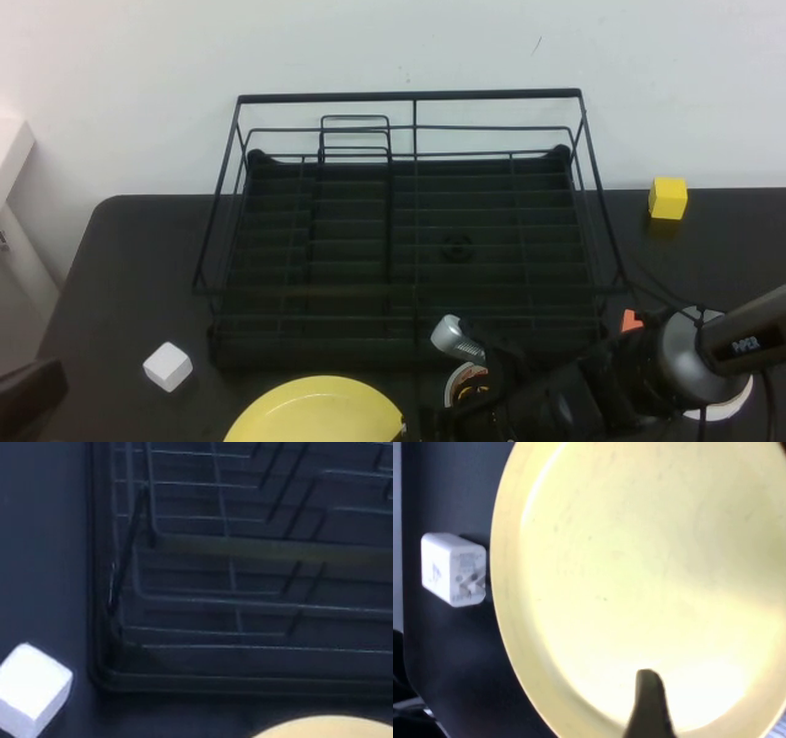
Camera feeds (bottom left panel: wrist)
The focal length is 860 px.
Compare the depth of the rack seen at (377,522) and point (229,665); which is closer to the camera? point (229,665)
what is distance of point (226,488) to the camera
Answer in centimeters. 62.7 cm
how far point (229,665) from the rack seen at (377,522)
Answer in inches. 7.7 in
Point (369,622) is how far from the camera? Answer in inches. 22.5 in
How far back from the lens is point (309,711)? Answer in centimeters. 52.3 cm
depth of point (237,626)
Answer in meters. 0.539 m
